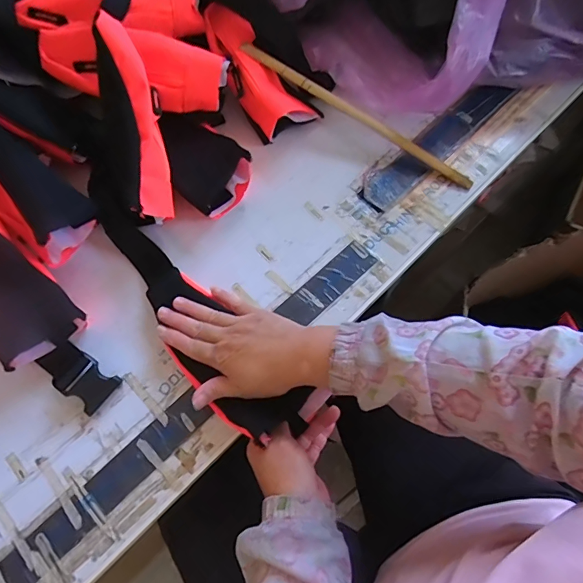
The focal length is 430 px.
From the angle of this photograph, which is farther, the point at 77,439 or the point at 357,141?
the point at 357,141

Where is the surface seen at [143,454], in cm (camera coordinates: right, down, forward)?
(-15.1, 16.6, 44.0)

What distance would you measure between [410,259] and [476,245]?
2.566ft

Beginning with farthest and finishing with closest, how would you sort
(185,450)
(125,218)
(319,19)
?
(319,19), (125,218), (185,450)

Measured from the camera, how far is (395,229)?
20.75 inches

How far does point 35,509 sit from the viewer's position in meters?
0.425

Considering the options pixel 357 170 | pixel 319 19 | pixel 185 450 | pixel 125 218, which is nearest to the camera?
pixel 185 450

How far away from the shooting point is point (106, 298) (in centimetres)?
50.4

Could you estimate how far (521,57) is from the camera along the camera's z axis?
522 millimetres

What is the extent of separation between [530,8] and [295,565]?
629mm

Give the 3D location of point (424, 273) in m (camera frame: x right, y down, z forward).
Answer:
(0.397, -0.053, 1.286)

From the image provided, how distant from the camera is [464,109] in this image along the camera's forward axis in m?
0.580

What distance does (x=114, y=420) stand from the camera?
0.454 metres

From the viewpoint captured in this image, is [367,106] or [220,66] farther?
[367,106]

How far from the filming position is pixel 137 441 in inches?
17.52

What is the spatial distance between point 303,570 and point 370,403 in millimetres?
138

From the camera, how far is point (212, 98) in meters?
0.511

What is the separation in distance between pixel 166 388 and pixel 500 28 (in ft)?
1.852

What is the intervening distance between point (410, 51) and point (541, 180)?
96.4cm

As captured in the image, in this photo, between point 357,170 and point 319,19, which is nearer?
point 357,170

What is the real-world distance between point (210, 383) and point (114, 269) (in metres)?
0.196

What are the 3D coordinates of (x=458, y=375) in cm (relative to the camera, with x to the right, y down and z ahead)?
(12.7, 6.4, 32.8)

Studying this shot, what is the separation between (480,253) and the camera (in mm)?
1224
